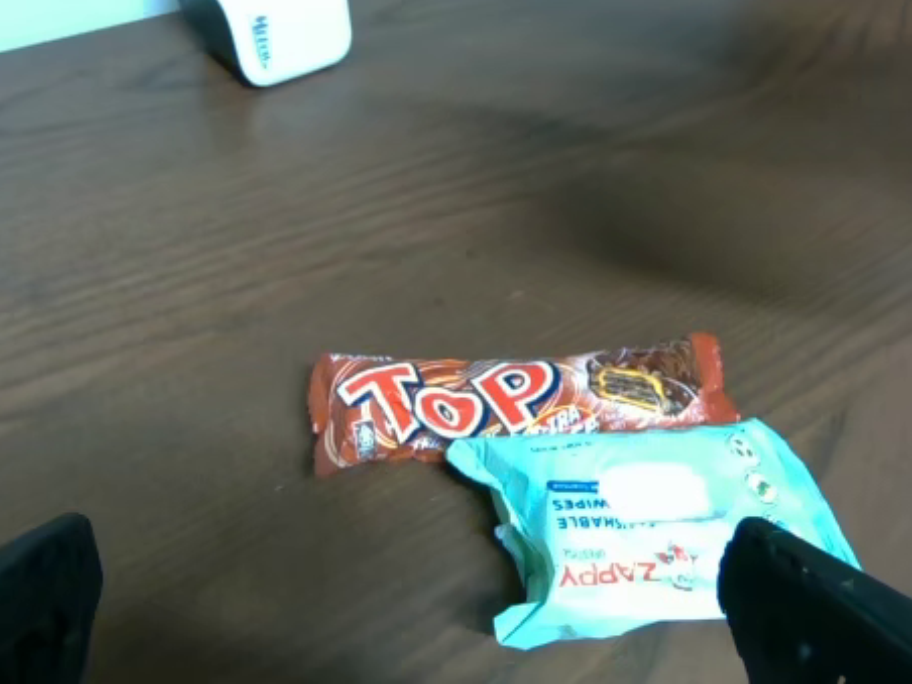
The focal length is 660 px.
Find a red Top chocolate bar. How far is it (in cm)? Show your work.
Pixel: (390, 404)
Edges: (311, 415), (720, 369)
Span in the image = sqrt((720 - 311)^2 + (415 - 369)^2) = 412 px
True span ≈ 17.0 cm
Distance = focal length * true span / span in the image = 660 * 17.0 / 412 = 27.2 cm
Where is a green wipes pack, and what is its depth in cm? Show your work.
Pixel: (624, 505)
Edges: (503, 542), (819, 496)
Span in the image = sqrt((819 - 503)^2 + (542 - 496)^2) = 319 px
True span ≈ 10.8 cm
Distance = focal length * true span / span in the image = 660 * 10.8 / 319 = 22.3 cm
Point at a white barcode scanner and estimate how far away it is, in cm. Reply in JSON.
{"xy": [265, 5], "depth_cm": 41.2}
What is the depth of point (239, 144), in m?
0.40
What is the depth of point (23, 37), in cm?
48.0
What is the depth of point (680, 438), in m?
0.23
